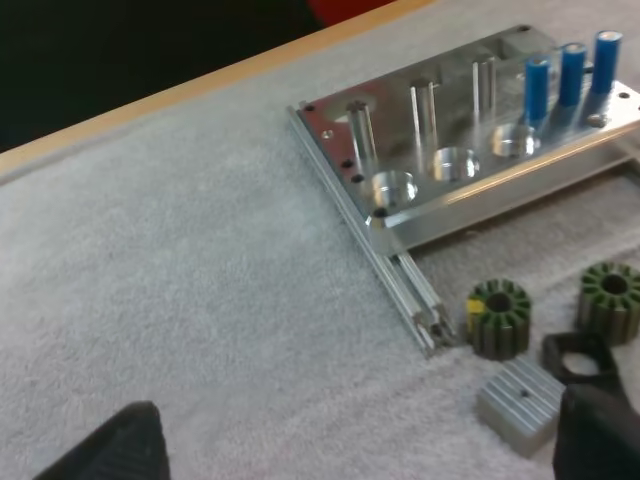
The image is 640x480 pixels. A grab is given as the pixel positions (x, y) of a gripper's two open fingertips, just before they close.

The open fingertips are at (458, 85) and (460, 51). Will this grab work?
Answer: No

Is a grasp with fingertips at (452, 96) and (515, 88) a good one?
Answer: Yes

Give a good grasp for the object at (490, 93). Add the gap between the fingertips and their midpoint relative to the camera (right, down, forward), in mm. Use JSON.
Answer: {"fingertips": [[462, 87], [503, 96]], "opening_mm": 37, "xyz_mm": [122, -129, 496]}

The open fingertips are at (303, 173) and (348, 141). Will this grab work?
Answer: No

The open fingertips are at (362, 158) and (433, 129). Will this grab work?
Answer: No

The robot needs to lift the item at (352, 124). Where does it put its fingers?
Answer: [[339, 144], [386, 135]]

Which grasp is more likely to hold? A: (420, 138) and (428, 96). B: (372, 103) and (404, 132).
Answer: A

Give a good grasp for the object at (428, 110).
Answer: [[400, 119], [447, 113]]

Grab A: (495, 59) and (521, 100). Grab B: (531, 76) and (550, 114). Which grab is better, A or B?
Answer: B

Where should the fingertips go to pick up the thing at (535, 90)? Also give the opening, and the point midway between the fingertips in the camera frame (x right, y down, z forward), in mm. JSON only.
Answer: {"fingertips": [[522, 73], [550, 120]], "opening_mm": 68, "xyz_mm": [158, -121, 476]}

